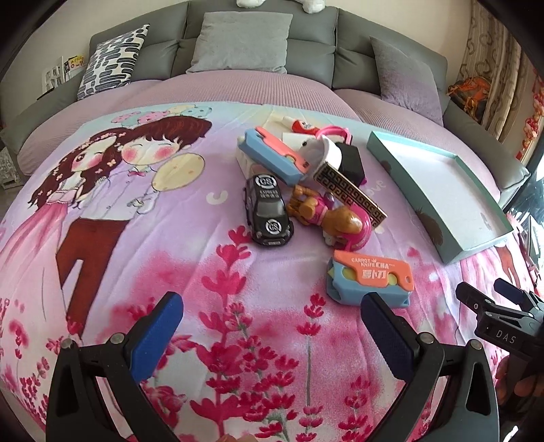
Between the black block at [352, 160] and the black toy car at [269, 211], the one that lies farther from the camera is the black block.
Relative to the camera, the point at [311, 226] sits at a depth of 18.1 centimetres.
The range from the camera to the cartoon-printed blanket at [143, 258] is 14.1 centimetres.
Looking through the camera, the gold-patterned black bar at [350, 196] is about 17.8 centimetres away.
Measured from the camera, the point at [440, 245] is 17.6 centimetres away.
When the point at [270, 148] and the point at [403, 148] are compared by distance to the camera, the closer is the point at [270, 148].
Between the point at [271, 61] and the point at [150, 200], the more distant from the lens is the point at [271, 61].
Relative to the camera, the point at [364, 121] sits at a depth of 49.6 centimetres.
